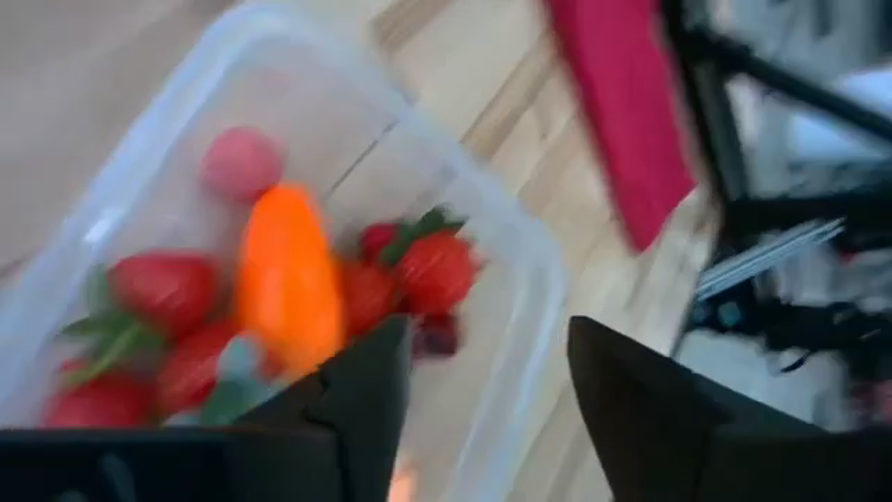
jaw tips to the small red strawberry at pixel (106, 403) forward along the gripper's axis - 0.5 inches
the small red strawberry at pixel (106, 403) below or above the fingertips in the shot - Below
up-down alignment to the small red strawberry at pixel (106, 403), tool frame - 1.2 inches down
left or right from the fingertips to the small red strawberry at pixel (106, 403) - Left
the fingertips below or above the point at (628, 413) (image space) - Above
